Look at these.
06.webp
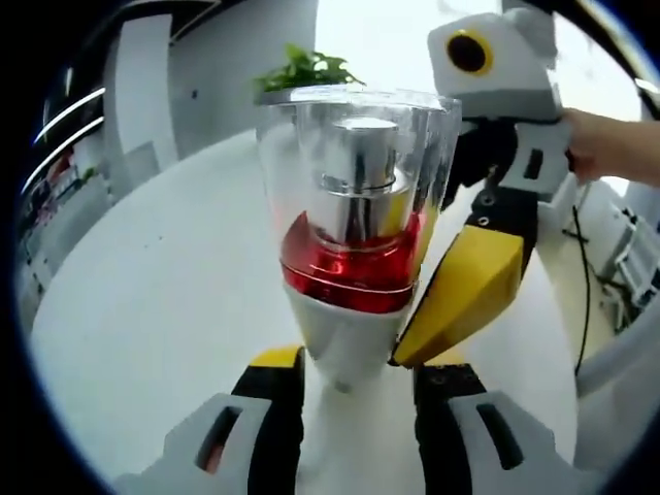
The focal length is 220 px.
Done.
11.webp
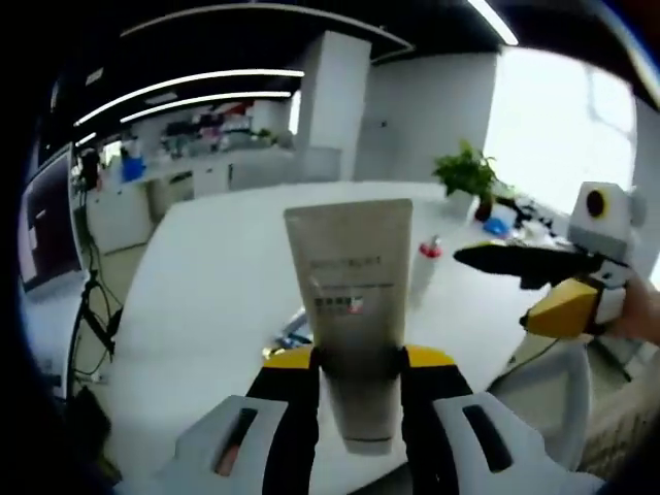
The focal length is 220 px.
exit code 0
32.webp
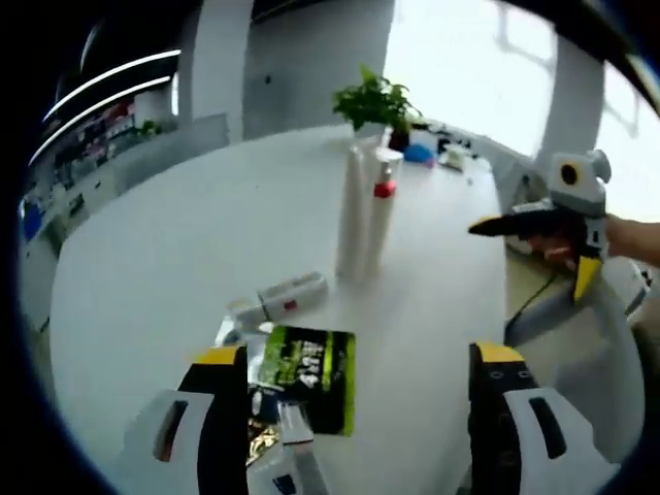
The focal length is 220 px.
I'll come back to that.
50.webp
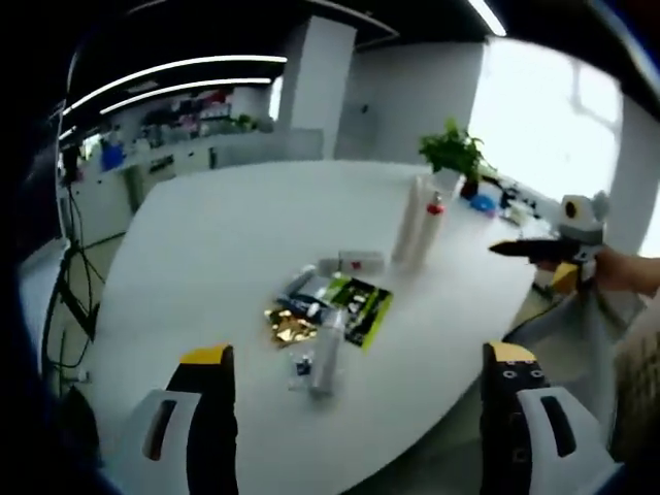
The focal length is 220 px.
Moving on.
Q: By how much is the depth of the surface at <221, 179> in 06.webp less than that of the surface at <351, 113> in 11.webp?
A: 1978 mm.
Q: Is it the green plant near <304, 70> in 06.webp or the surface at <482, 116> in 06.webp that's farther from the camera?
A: The green plant near <304, 70> in 06.webp.
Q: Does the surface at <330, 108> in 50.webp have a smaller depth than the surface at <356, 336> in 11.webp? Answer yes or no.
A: No.
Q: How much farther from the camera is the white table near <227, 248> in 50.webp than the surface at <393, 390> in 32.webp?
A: 199 mm.
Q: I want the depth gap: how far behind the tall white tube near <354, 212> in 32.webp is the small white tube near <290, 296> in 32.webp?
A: 35 mm.
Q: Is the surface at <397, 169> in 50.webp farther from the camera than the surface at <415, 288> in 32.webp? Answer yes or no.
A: Yes.
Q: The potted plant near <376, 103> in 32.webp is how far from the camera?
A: 737 mm.
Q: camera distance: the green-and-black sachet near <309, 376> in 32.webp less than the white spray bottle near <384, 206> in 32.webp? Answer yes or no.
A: Yes.
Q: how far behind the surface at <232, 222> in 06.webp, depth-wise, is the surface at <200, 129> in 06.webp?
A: 1608 mm.
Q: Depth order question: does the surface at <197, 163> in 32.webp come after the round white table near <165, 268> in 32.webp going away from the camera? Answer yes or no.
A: Yes.
